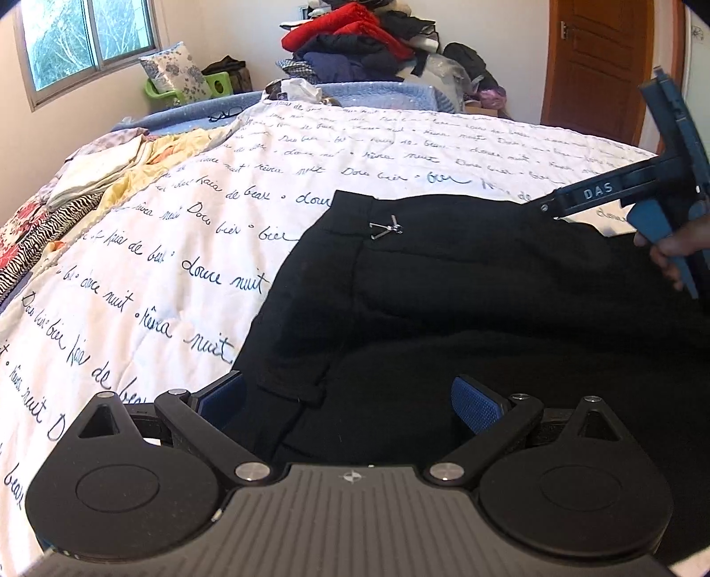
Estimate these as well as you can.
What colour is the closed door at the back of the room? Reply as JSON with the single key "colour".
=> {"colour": "brown"}
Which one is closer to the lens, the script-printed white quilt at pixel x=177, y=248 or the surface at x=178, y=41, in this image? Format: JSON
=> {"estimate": "script-printed white quilt at pixel x=177, y=248"}
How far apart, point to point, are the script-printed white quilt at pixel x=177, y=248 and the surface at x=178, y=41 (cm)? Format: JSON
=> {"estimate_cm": 257}
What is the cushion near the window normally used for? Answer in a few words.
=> resting or leaning on
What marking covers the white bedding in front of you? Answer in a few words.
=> cursive handwriting-style words
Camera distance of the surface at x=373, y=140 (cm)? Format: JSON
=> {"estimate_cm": 48}
